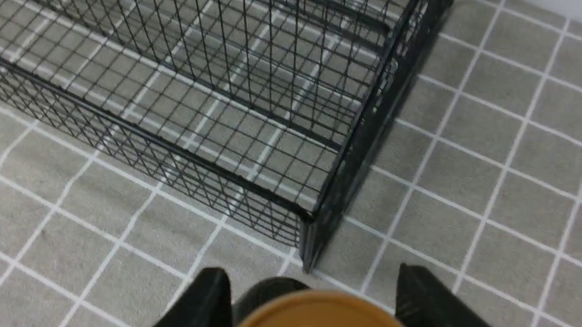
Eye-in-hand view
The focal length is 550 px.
So how far away from us is the point at (202, 246) in this picture? Measure in m. Format: JSON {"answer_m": 0.341}
So how far away from us is the point at (57, 310) in this picture? Measure in m. Format: JSON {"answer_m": 0.326}
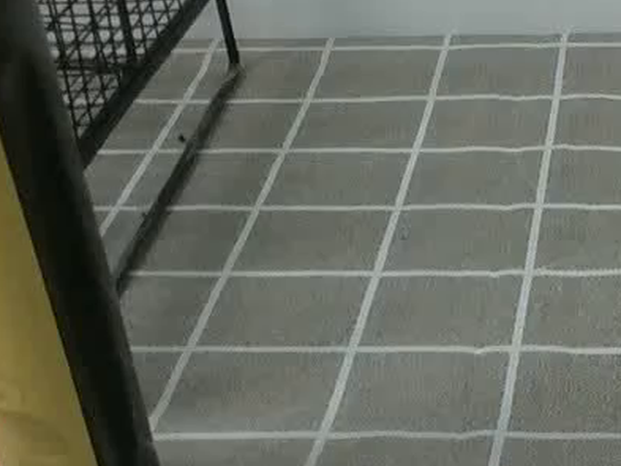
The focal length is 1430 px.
So how far away from us is the point at (538, 263) in this picture? Measure in m. Format: JSON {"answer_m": 0.440}
So how far away from us is the point at (318, 416) in this picture? Measure in m. Format: JSON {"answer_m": 0.393}
